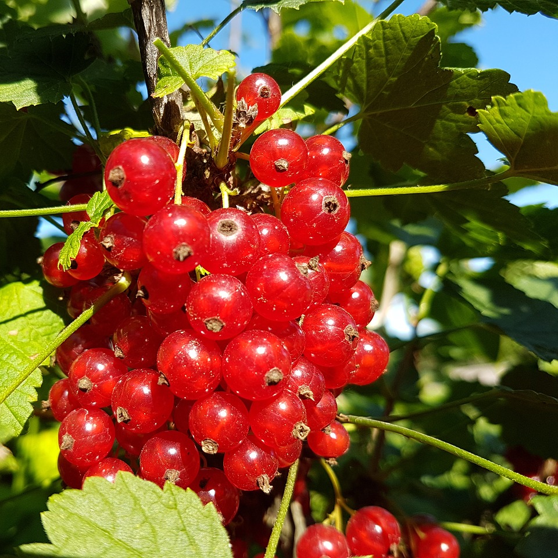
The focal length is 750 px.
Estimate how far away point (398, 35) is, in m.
0.125
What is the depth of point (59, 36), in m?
0.129
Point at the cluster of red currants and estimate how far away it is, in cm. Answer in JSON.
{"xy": [214, 320], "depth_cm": 9.7}
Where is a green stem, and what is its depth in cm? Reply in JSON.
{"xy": [430, 188], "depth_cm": 12.3}
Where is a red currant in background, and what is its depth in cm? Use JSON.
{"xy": [140, 176], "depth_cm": 9.8}
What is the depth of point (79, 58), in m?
0.128
